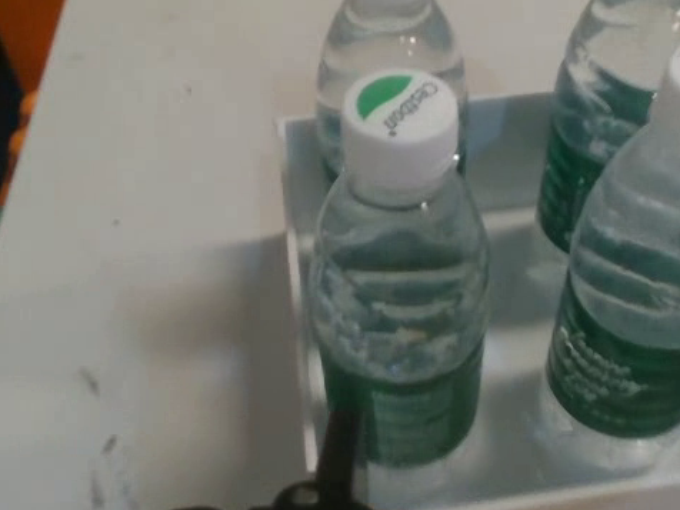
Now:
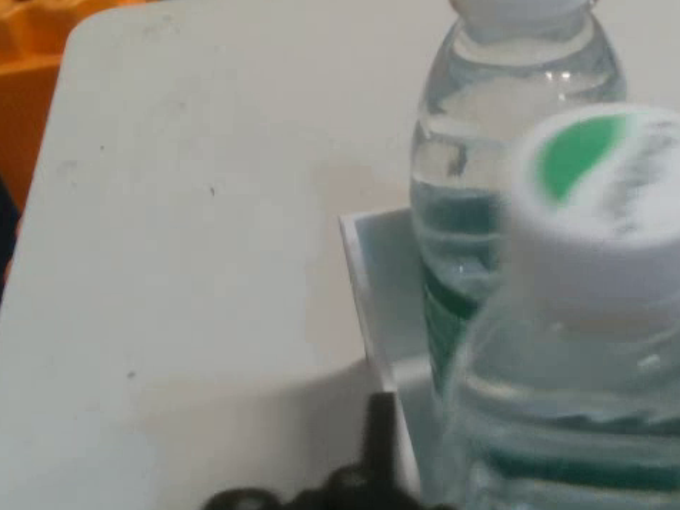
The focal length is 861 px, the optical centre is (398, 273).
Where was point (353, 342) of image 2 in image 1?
[279, 218]
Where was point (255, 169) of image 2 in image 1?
[226, 77]
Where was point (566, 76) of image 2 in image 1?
[412, 40]
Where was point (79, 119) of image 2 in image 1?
[87, 20]
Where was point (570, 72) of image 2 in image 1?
[415, 37]
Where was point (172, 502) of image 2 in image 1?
[141, 313]
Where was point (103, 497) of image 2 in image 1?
[92, 306]
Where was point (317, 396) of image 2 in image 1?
[254, 253]
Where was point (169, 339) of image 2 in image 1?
[147, 201]
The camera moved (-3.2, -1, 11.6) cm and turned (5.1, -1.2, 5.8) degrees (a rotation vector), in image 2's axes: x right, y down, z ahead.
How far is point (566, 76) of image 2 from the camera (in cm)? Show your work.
Match in image 1: (412, 40)
Lens distortion: small
Without the rotation = (412, 40) rotated by (-5.1, 1.2, -5.8) degrees = (410, 119)
Disparity in x = 410 - 566 = -156 px
Pixels from centre = 410 - 398 = 12 px
Depth = (focal length * move right - pixels from centre * move ahead) / disparity = (861 * (-3.2) - 12 * 11.6) / (-156) = (-2755.2 - 139.2) / (-156) = -2894.4 / (-156) = 18.6 cm
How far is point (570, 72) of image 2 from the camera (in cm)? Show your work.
Match in image 1: (415, 37)
Lens distortion: small
Without the rotation = (415, 37) rotated by (-5.1, 1.2, -5.8) degrees = (413, 116)
Disparity in x = 413 - 570 = -157 px
Pixels from centre = 413 - 398 = 15 px
Depth = (focal length * move right - pixels from centre * move ahead) / disparity = (861 * (-3.2) - 15 * 11.6) / (-157) = (-2755.2 - 174) / (-157) = -2929.2 / (-157) = 18.7 cm
